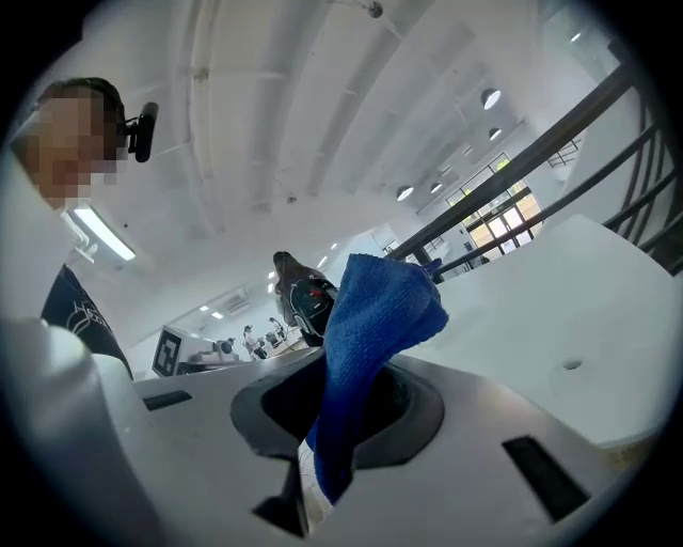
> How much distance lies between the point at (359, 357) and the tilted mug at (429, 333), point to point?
The camera can't see the tilted mug from here.
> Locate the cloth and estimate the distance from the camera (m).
(374, 322), 0.08 m
